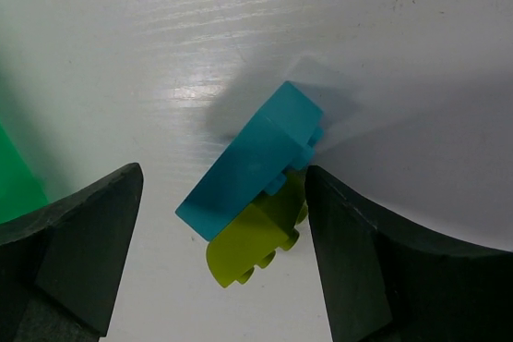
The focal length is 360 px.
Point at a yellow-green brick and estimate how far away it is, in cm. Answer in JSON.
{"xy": [256, 240], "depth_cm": 13.6}
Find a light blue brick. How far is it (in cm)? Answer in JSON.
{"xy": [256, 152], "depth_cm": 12.1}
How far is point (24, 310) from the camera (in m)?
0.069
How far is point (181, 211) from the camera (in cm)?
14.1
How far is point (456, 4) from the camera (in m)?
0.108
